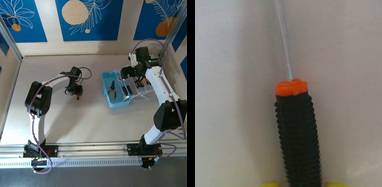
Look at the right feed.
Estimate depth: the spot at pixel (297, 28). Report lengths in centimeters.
8.0 cm
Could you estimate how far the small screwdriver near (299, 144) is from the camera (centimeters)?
7.6 cm
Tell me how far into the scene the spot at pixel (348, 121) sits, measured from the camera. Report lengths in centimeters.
8.8 cm
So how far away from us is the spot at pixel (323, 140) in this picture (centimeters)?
8.8 cm
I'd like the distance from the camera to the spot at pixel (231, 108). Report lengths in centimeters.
8.2 cm
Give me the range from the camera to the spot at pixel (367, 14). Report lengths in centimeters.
8.1 cm
